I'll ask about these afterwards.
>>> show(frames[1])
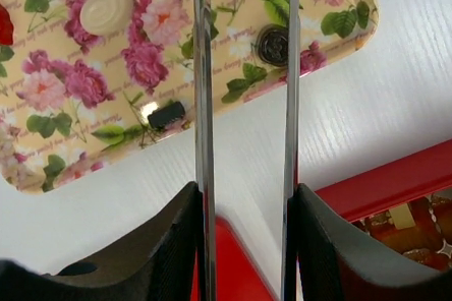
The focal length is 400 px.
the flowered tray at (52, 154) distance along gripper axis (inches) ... 4.4
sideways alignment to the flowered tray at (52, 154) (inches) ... left 6.0
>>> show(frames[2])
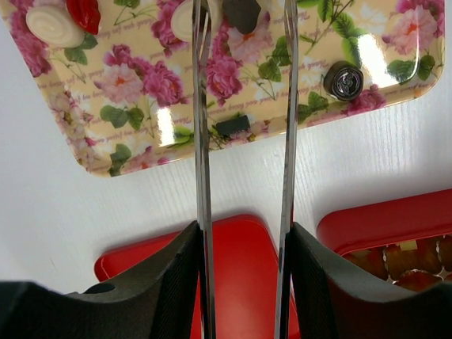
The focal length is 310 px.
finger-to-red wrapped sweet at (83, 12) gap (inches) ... 7.7
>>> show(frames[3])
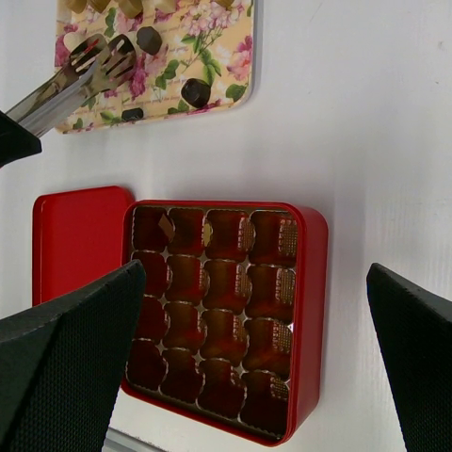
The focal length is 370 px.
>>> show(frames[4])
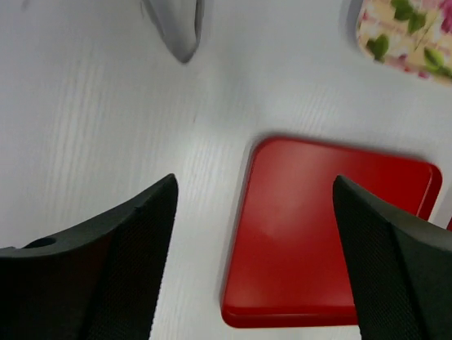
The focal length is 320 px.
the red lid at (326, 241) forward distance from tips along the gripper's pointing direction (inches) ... 1.7
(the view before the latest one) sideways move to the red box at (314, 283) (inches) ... right 1.8
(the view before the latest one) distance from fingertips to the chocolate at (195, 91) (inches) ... 10.7
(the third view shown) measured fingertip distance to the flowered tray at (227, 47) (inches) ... 11.4
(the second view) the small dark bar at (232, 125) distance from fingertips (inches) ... 4.8
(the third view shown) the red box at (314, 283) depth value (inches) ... 11.4
